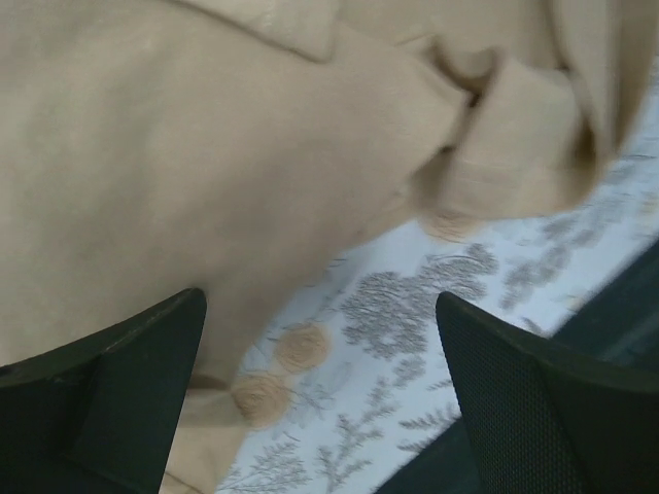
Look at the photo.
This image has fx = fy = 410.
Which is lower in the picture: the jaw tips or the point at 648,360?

the point at 648,360

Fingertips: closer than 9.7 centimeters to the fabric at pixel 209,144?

yes

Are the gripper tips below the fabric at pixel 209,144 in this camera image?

yes

